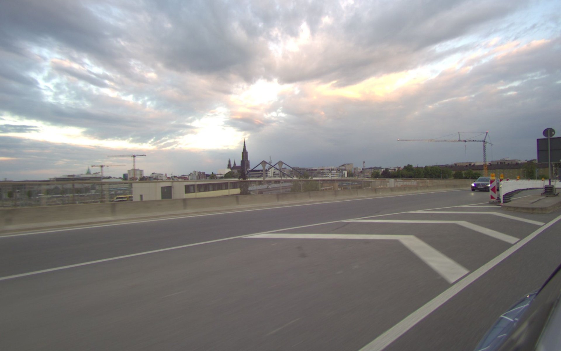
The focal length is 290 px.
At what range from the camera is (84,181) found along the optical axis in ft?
37.1

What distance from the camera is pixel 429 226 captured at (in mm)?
8482

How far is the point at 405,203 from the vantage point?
604 inches

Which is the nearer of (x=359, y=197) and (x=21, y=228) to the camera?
(x=21, y=228)

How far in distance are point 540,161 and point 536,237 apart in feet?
54.5

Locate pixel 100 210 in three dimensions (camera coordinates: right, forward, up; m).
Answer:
(-5.57, 9.19, -1.18)

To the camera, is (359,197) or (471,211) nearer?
(471,211)

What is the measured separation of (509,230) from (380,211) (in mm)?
4339

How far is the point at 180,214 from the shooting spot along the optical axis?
1054cm

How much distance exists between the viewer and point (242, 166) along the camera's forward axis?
1983 inches

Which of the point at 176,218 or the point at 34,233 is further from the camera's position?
the point at 176,218

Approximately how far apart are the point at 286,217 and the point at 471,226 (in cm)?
564

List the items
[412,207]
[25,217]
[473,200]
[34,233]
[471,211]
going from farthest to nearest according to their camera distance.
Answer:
[473,200]
[412,207]
[471,211]
[25,217]
[34,233]

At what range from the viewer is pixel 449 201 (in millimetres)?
16489

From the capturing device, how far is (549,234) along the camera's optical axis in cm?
739

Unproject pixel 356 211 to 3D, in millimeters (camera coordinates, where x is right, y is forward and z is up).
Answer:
(3280, 11857, -1550)

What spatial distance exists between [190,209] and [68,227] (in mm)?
3914

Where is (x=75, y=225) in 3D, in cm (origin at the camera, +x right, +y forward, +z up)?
(-579, 835, -148)

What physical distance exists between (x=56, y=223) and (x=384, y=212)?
36.3 feet

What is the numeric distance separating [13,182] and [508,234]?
15098 mm

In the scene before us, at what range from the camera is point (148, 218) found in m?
9.67

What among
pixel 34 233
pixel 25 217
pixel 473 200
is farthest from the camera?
pixel 473 200

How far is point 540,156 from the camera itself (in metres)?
19.2
